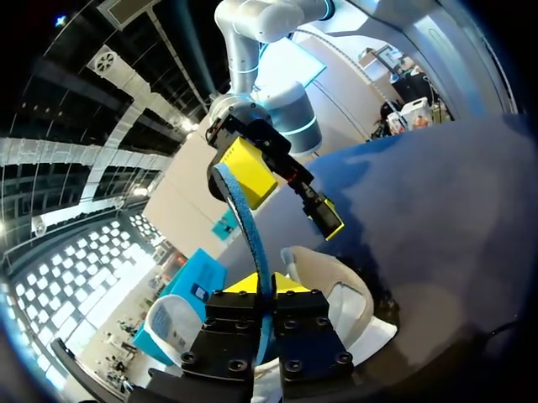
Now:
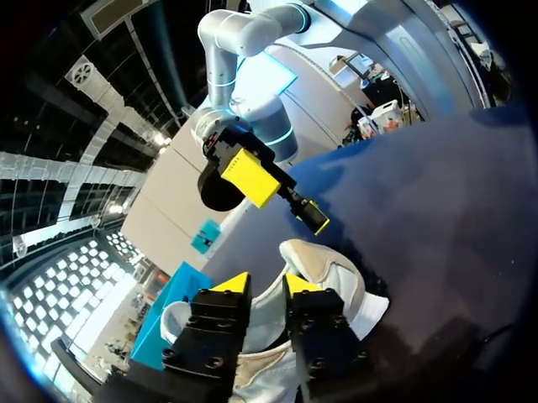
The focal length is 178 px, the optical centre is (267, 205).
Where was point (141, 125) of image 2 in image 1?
[168, 111]
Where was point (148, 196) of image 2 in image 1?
[172, 181]
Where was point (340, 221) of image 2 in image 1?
[359, 223]
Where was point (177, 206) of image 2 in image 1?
[201, 192]
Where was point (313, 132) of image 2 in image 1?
[342, 124]
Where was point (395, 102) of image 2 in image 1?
[425, 99]
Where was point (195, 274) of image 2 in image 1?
[210, 261]
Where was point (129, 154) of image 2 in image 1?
[155, 139]
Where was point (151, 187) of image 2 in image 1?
[176, 172]
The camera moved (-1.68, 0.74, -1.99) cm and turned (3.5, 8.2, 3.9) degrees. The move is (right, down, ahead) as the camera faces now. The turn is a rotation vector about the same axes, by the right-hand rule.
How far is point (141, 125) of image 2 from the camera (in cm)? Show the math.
Match in image 1: (168, 111)
Lens distortion: too large to triangulate
Estimated depth: about 407.4 cm
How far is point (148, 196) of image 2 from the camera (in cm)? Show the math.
Match in image 1: (172, 181)
Lens distortion: too large to triangulate
Estimated depth: about 200.3 cm
